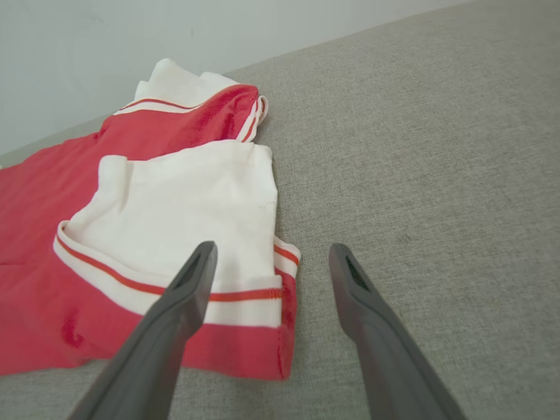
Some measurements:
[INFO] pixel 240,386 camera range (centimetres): 12.2
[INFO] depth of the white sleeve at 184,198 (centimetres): 16.5
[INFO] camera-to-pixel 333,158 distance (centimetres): 18.2
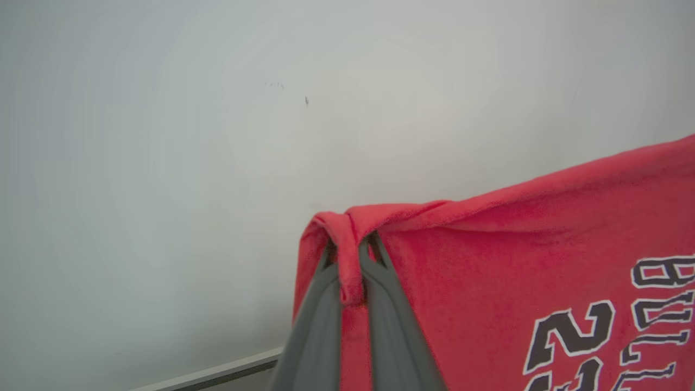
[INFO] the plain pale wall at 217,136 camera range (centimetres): 28.0
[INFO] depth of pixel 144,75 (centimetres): 23.5
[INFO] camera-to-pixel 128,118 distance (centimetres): 25.2
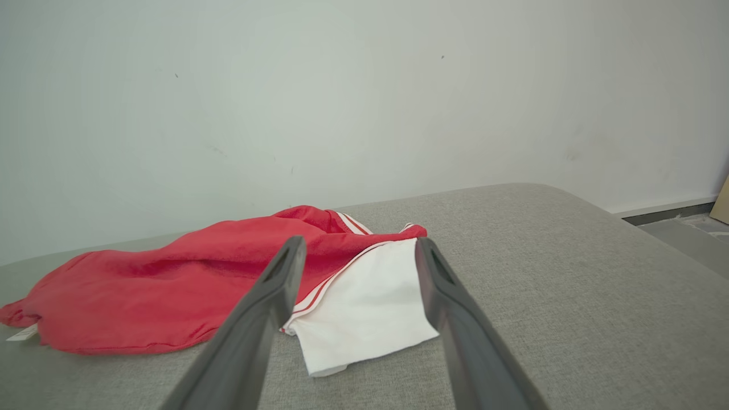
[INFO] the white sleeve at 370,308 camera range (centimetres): 22.3
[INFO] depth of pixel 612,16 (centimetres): 55.2
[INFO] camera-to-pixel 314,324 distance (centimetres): 21.0
